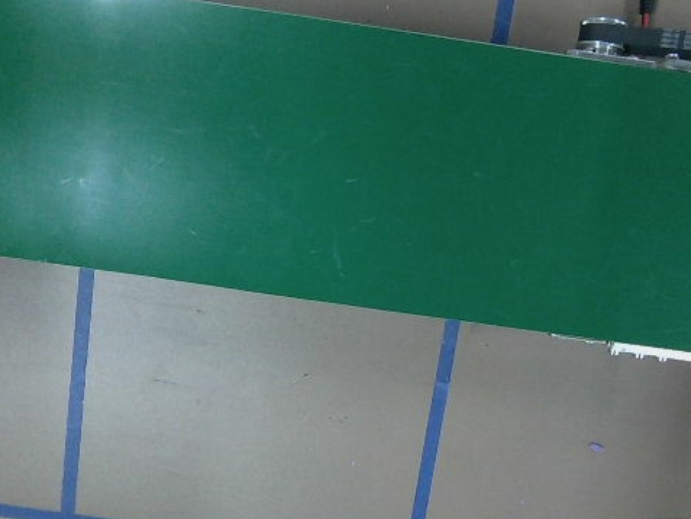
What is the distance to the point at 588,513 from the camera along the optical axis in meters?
0.453

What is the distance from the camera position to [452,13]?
417 millimetres

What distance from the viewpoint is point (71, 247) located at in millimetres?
381

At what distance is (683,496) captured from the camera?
447mm

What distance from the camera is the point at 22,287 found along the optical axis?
457mm

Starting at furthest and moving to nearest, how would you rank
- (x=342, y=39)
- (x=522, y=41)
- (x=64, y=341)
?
1. (x=64, y=341)
2. (x=522, y=41)
3. (x=342, y=39)

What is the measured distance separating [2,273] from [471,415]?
32.6 cm

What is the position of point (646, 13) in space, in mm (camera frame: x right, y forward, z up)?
(184, 404, 150)

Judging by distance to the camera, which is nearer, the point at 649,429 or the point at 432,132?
the point at 432,132

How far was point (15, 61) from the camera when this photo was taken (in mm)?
372

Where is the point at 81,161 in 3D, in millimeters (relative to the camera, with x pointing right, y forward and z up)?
(-142, 376, 53)

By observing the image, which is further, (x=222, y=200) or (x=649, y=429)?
(x=649, y=429)

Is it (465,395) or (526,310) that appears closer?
(526,310)

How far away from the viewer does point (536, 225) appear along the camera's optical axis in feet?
1.191

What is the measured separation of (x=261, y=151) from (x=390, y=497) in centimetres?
25.4

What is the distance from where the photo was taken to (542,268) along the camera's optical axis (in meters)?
0.365

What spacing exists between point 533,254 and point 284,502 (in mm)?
248

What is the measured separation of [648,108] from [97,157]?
297mm

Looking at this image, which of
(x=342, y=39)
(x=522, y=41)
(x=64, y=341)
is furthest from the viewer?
(x=64, y=341)

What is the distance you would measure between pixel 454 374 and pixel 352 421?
7.6 cm

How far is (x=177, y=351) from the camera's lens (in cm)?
45.6

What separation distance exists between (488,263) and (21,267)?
0.305 meters

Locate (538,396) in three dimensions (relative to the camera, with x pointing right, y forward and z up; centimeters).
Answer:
(13.1, 44.4, -9.3)
